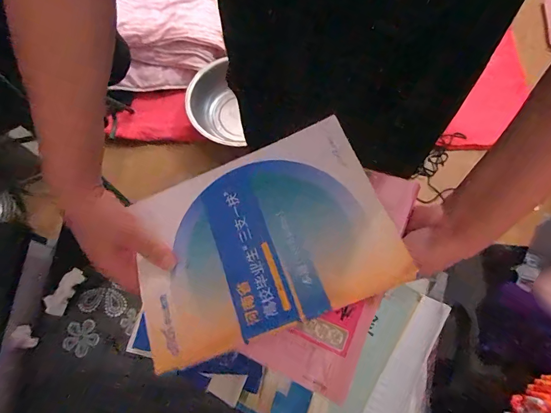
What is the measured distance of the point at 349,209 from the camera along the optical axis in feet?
1.177

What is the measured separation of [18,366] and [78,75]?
0.540 meters

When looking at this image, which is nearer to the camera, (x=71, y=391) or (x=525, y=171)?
(x=525, y=171)

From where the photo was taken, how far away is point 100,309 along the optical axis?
652mm

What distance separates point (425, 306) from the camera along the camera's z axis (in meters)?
0.553

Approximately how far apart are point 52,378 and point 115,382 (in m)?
0.108

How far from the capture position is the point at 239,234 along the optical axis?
1.211ft

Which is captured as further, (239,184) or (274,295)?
(239,184)

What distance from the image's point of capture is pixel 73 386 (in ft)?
1.936

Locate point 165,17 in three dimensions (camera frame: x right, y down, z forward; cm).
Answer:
(-41.9, -72.0, 131.5)

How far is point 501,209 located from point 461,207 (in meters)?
0.034

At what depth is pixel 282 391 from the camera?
49.7 centimetres

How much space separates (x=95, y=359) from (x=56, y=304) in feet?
0.416

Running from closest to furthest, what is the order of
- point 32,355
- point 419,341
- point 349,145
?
point 349,145 → point 419,341 → point 32,355

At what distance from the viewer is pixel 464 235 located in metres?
0.336

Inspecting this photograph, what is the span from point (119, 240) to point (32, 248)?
16.23 inches

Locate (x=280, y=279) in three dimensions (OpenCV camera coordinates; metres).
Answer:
(0.004, 0.071, 0.341)

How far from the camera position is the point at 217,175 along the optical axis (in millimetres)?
391

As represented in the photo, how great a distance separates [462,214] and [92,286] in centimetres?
64.4

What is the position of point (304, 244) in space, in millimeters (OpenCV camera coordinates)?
(30, 38, 352)

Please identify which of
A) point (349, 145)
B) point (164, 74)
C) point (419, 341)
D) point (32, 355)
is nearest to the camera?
point (349, 145)

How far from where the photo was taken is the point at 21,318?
0.625 metres

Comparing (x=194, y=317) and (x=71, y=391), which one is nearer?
(x=194, y=317)
